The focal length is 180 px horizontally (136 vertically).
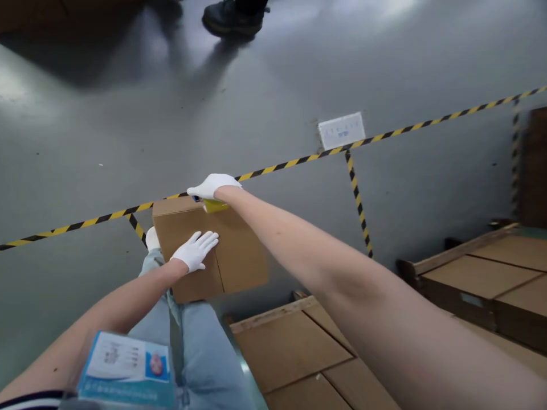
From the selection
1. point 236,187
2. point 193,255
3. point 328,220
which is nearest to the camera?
point 236,187

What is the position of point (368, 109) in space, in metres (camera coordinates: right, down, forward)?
(0.519, -0.766, 1.462)

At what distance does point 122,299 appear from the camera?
23.5 cm

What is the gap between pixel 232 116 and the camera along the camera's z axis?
37.66 inches

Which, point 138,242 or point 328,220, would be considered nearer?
point 138,242

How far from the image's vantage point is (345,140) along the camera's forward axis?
1.47 m

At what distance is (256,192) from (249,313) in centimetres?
111.8

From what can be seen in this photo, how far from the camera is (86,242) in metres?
0.65

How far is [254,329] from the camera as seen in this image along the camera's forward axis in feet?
4.40

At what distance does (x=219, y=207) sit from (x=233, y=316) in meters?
1.36

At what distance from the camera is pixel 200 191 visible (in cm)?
38.1

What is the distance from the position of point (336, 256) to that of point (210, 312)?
599 millimetres

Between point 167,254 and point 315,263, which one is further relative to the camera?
point 167,254

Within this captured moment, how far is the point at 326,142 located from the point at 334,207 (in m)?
0.57

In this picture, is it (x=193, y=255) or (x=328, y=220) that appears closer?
(x=193, y=255)

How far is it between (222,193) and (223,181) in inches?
2.91

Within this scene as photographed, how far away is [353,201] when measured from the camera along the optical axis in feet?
5.55

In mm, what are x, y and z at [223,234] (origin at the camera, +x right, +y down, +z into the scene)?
(-153, 133, 605)

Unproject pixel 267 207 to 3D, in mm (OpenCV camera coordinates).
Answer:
(-9, 5, 328)

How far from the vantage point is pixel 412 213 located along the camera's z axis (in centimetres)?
225.8

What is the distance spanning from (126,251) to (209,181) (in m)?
0.85

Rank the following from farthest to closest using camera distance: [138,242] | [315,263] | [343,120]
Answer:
1. [343,120]
2. [138,242]
3. [315,263]

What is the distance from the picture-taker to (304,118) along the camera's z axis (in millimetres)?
1187
